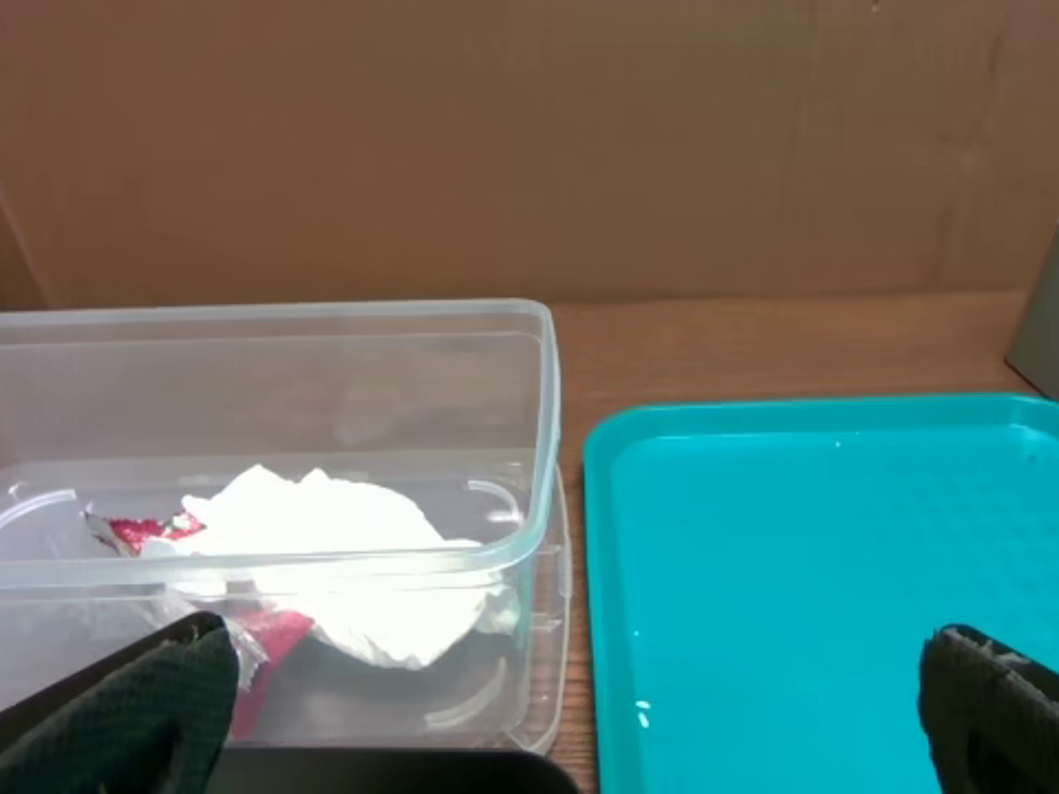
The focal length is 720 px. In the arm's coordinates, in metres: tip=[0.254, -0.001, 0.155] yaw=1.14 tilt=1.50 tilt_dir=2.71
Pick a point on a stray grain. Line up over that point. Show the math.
Stray grain: pixel (640, 711)
Going straight down, the gripper lands: below the image
Gap right in the image ≈ 0.021 m
Gap up in the image ≈ 0.110 m
Image right, in the arm's axes = (cos(yaw), sin(yaw)) = (cos(1.14), sin(1.14)) = (0.418, 0.909)
Image up, in the arm's axes = (-sin(yaw), cos(yaw)) = (-0.909, 0.418)
Move = gap right × image right + gap up × image up = 0.021 × (0.418, 0.909) + 0.110 × (-0.909, 0.418) = (-0.091, 0.065) m
Target = tip + move = (0.254, -0.001) + (-0.091, 0.065) = (0.163, 0.064) m
Length of the move = √((-0.091)² + 0.065²) = 0.112 m
Already lined up (within 0.02 m)? 0.112 ≥ 0.02, so no
